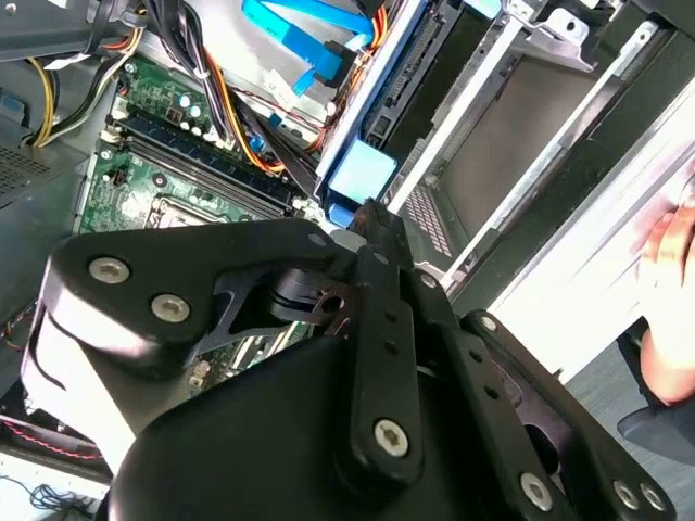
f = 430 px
**Question:** Find the distance between the surface at [165, 55] and the surface at [420, 206]. Report lengths in m.
**Answer:** 0.213

**Question:** From the camera, how far is the surface at [165, 55]? Report lengths in m.
**Answer:** 0.307

**Question:** If I'm looking through this camera, how far away is the surface at [420, 206]? Report lengths in m.
**Answer:** 0.296

**Question:** Which is closer to the camera if you compare the surface at [323, 313] and the surface at [168, 90]?
**Answer:** surface at [323, 313]

**Question:** Which is closer to where the photo was taken from, the surface at [366, 377] or the surface at [79, 131]?
**Answer:** surface at [366, 377]

**Question:** Depth to the surface at [16, 404], please. Report lengths in m.
**Answer:** 0.300

